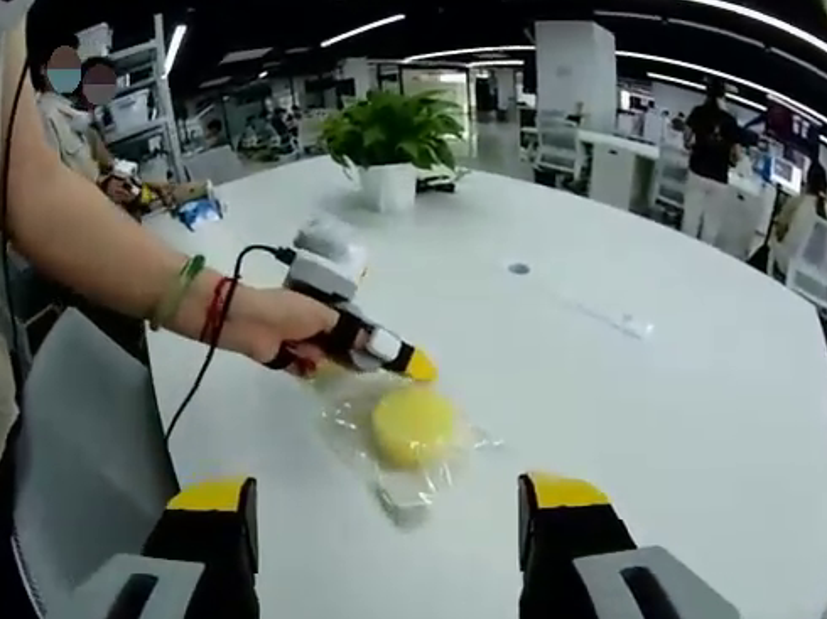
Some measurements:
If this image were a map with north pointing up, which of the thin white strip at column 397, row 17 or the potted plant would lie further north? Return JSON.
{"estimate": "the thin white strip"}

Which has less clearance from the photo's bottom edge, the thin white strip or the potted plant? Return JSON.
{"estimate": "the potted plant"}

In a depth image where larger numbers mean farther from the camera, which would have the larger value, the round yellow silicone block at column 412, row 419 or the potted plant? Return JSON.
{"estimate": "the potted plant"}

